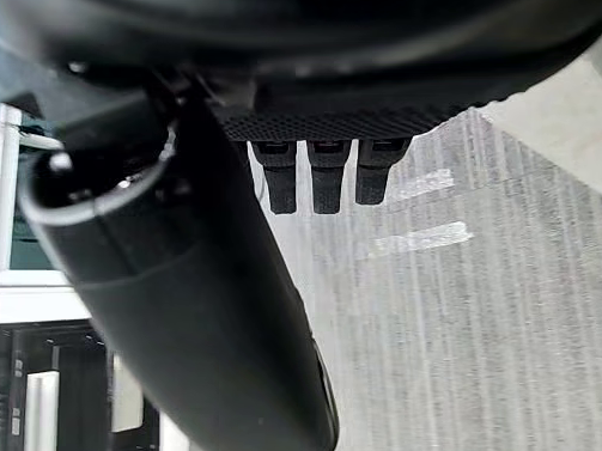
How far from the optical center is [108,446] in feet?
3.34

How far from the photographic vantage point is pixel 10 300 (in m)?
1.19

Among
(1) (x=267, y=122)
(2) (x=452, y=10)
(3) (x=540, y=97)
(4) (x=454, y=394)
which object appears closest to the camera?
(2) (x=452, y=10)

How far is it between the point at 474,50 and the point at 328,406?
0.07 m

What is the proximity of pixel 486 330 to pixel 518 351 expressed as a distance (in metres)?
0.06

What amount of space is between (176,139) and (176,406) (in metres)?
0.04

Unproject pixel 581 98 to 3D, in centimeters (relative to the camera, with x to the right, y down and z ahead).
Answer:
(15.5, -7.0, 20.2)

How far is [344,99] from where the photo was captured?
62 mm

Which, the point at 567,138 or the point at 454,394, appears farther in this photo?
the point at 454,394

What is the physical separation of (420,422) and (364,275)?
1.069ft

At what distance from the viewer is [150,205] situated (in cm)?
4.5

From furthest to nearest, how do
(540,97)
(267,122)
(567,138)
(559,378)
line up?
(559,378)
(567,138)
(540,97)
(267,122)

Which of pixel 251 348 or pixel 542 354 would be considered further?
pixel 542 354

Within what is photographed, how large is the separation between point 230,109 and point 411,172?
770 millimetres

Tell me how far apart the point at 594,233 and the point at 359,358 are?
52.4 centimetres

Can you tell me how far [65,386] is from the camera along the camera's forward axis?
38.63 inches

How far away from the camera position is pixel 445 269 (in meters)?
0.70

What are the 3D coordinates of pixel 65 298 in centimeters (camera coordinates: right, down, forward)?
(-85.5, 26.6, 129.8)

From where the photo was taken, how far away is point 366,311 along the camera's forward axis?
0.84 meters

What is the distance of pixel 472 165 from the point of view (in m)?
0.68

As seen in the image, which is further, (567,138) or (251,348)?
(567,138)

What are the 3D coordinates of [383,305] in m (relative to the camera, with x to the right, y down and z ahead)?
(0.185, 0.182, 0.805)

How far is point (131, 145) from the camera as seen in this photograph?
50 mm
